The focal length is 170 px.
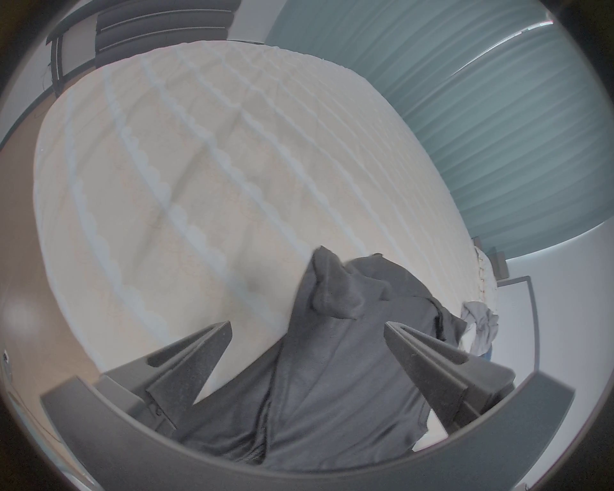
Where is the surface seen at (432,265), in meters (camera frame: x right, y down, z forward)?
(0.326, 0.052, 0.363)

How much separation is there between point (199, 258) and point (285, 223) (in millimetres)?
95

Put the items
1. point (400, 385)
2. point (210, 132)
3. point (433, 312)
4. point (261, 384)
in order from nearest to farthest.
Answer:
point (261, 384)
point (210, 132)
point (400, 385)
point (433, 312)

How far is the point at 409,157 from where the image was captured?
0.53 m

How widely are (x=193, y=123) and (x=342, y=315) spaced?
277mm

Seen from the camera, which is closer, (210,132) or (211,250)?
(211,250)

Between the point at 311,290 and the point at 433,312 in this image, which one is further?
the point at 433,312

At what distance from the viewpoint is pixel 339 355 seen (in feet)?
0.55

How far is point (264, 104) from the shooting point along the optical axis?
0.714 feet

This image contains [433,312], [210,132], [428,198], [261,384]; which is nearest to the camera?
[261,384]

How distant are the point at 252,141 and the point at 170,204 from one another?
0.419 feet

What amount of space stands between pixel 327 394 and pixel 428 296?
0.29 metres

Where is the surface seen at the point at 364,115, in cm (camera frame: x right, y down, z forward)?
(18.5, -40.6, 42.3)

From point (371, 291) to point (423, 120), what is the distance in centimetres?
152.1

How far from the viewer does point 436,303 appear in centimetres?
31.6

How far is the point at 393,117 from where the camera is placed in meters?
0.68

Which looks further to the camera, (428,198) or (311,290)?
(428,198)

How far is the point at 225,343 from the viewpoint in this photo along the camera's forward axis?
0.08 meters

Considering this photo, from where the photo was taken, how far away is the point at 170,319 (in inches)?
4.14

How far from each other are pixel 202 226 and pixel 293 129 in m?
0.21

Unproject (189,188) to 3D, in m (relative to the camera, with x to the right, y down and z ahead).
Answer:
(-0.115, -0.056, 0.137)

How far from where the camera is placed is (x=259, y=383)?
4.74 inches

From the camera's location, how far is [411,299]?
269 mm
